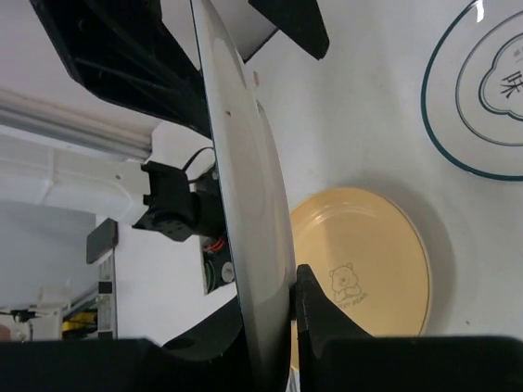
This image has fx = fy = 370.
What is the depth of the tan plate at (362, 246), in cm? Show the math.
Actual size ≈ 17.3 cm
Edge pixels: (311, 196), (425, 320)
Size in pixels = √((425 − 311)² + (320 − 196)²) = 168 px
Depth = focal length × actual size / size in pixels = 370 × 17.3 / 168 = 38.1 cm
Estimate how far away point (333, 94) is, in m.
0.446
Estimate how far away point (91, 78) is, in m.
0.175
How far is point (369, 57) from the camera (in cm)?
41.4
